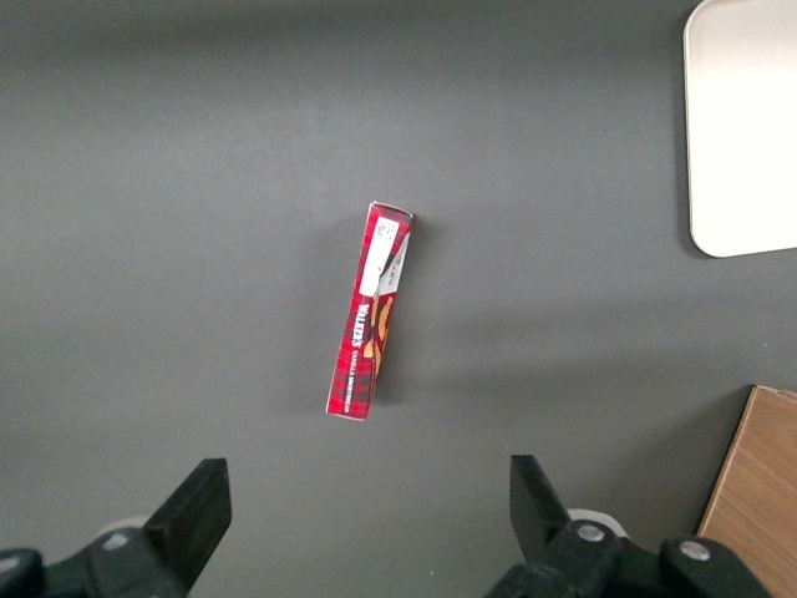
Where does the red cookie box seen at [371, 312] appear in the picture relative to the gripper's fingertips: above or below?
above
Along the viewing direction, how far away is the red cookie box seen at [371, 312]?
0.503 metres
